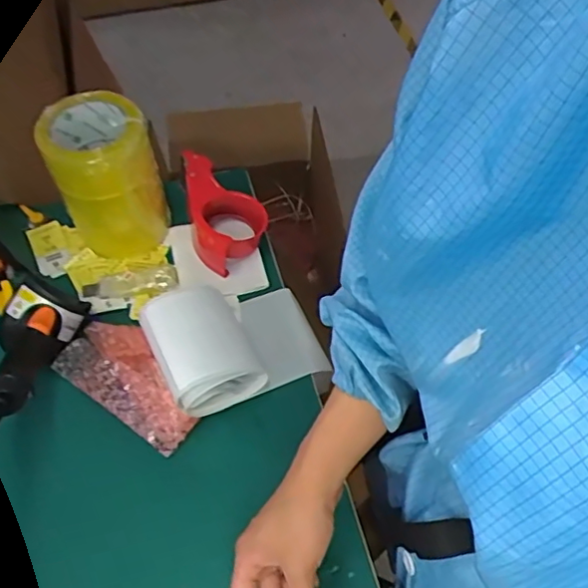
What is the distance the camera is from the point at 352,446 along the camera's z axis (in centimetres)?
45.6

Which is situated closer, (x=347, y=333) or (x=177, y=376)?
(x=347, y=333)

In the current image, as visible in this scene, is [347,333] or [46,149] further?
[46,149]

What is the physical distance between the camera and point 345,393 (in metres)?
0.450

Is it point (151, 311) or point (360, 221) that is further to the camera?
point (151, 311)

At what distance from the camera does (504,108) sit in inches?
9.13

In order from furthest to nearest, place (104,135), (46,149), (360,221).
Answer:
(104,135), (46,149), (360,221)

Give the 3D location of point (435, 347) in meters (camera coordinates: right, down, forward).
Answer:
(0.077, 0.029, 0.335)

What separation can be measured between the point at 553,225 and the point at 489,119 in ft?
0.178

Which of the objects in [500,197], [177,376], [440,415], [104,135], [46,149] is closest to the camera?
[500,197]

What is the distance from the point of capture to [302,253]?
1.734 m

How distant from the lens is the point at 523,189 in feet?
0.769

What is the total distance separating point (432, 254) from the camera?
28.3cm

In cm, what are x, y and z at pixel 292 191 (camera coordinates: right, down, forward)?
(-0.5, -31.0, 185.1)

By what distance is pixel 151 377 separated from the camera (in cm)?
63.8

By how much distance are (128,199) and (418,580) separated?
1.617 ft

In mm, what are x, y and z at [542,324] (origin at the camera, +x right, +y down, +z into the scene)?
(111, 14, 273)

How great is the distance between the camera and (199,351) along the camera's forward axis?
1.977 feet

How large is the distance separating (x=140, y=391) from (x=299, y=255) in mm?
1134

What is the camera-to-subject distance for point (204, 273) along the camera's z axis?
2.361ft

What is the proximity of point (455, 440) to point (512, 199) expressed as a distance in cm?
13.5

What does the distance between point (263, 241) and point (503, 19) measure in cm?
54.0

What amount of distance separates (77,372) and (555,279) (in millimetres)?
516
